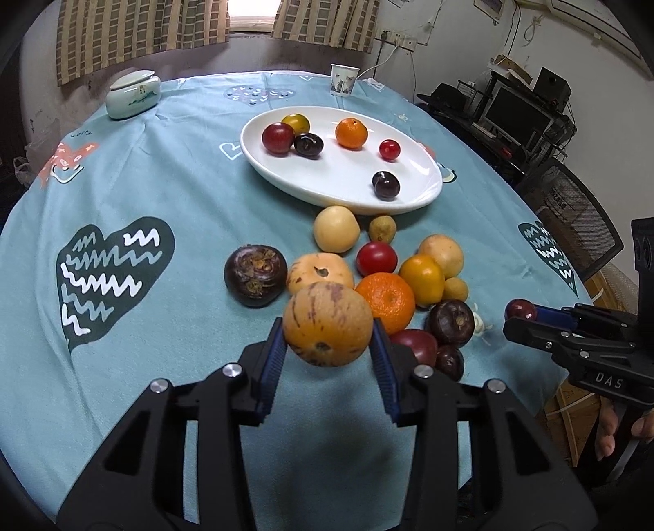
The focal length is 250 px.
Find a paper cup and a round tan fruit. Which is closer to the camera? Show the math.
Paper cup: at (343, 76), depth ~ 49.2 cm
Round tan fruit: at (328, 320), depth ~ 9.8 cm
Compare the depths: 9.8 < 49.2
Answer: round tan fruit
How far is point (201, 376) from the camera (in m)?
0.129
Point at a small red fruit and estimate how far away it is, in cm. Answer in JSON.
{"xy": [389, 148], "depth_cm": 31.5}
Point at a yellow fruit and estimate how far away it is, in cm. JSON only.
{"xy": [441, 248], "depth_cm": 20.5}
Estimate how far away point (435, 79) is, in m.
1.121
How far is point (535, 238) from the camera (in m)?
0.310
